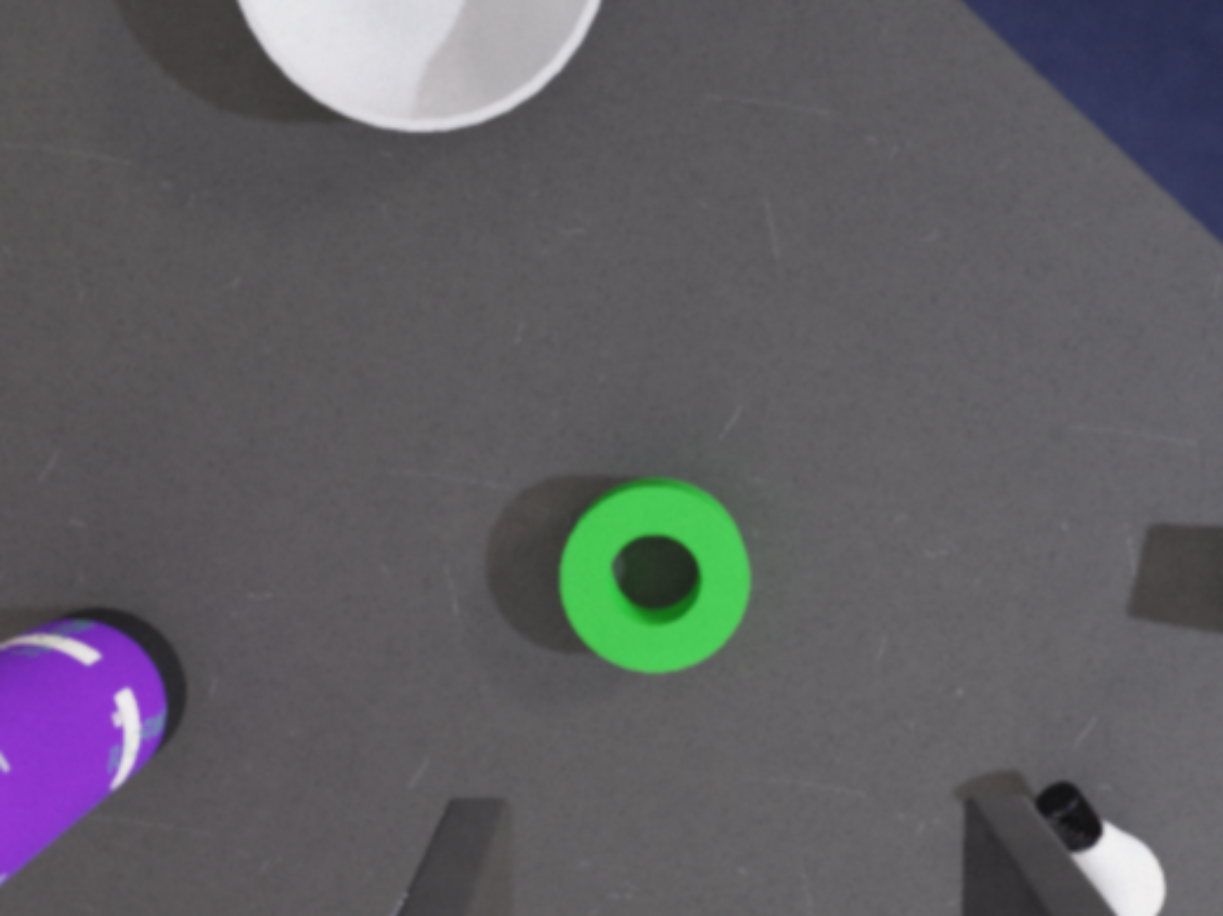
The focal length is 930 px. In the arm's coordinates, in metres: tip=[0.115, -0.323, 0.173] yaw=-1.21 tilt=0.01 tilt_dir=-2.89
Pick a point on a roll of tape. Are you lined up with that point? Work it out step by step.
Roll of tape: at (646, 626)
Where the gripper would land: (691, 539)
Offset right in the image ~ -0.016 m
Offset up in the image ~ -0.025 m
Image right, in the arm's axes = (cos(yaw), sin(yaw)) = (cos(-1.21), sin(-1.21)) = (0.353, -0.936)
Image up, in the arm's axes = (-sin(yaw), cos(yaw)) = (0.936, 0.353)
Move = offset right * image right + offset up * image up = -0.016 * (0.353, -0.936) + (-0.025) * (0.936, 0.353) = (-0.029, 0.006) m
Goal = tip + move = (0.115, -0.323) + (-0.029, 0.006) = (0.086, -0.317) m
Length of the move = sqrt((-0.029)**2 + 0.006**2) = 0.030 m
Lined up (within 0.02 m)? 0.030 >= 0.02, so no
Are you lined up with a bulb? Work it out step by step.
Bulb: at (1103, 853)
Where the gripper would land: (691, 539)
Offset right in the image ~ 0.139 m
Offset up in the image ~ -0.102 m
Image right, in the arm's axes = (cos(yaw), sin(yaw)) = (cos(-1.21), sin(-1.21)) = (0.353, -0.936)
Image up, in the arm's axes = (-sin(yaw), cos(yaw)) = (0.936, 0.353)
Move = offset right * image right + offset up * image up = 0.139 * (0.353, -0.936) + (-0.102) * (0.936, 0.353) = (-0.046, -0.166) m
Goal = tip + move = (0.115, -0.323) + (-0.046, -0.166) = (0.069, -0.489) m
Length of the move = sqrt((-0.046)**2 + (-0.166)**2) = 0.172 m
Lined up (within 0.02 m)? 0.172 >= 0.02, so no
